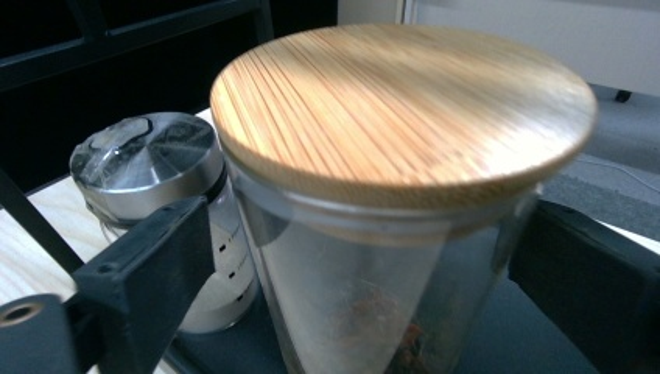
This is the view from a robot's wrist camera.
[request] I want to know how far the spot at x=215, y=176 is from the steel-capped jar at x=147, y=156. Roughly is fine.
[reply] 3 cm
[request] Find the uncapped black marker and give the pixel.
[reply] no uncapped black marker in view
